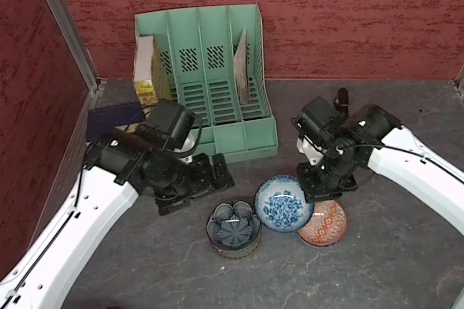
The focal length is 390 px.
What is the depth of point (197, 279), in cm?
84.9
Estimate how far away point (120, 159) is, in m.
0.479
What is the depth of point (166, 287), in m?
0.843
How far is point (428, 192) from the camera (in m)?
0.500
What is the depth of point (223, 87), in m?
1.216
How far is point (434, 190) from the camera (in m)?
0.492
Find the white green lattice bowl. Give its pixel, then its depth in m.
(238, 255), 0.809 m
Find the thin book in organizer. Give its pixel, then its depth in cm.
(243, 73), 112.5 cm
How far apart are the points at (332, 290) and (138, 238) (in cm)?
45.6
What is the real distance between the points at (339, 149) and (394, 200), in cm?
50.7
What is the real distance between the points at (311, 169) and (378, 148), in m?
0.192
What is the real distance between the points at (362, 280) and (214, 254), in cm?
33.2
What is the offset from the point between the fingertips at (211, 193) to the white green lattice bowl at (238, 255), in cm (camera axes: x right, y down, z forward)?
4.8, 14.4, 7.7
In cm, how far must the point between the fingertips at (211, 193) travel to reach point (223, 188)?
10.5
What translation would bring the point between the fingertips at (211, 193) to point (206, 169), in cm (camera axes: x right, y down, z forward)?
0.5, -5.8, -9.0
